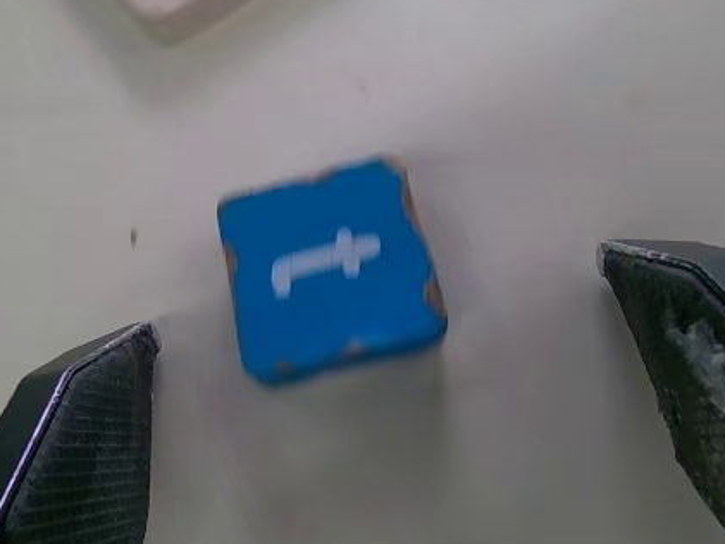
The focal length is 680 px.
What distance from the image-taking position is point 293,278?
0.324ft

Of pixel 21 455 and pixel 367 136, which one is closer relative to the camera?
pixel 21 455

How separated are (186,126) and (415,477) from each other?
74 millimetres

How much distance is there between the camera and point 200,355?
0.356ft

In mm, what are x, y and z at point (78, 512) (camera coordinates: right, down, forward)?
(-30, 26, 70)

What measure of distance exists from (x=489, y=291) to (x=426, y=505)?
3.4cm

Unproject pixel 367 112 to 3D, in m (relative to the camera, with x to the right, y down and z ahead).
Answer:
(0.001, -0.029, 0.123)

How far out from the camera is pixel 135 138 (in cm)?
12.3

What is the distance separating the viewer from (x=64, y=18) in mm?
132

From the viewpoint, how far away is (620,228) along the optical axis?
0.367 ft

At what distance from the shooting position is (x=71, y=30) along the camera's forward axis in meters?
0.131

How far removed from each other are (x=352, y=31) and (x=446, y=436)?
76 mm

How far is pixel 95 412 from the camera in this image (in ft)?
0.256

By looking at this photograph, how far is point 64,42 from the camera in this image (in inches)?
5.13

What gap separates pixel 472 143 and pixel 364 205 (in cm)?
2.8

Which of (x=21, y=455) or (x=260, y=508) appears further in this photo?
(x=260, y=508)

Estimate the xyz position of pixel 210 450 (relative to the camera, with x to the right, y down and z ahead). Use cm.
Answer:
(-2.3, 2.7, 10.3)

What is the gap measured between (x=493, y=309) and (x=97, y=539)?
0.066m

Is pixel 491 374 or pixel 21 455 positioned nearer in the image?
pixel 21 455

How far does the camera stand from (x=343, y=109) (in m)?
0.123

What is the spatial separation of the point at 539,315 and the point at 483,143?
32 mm
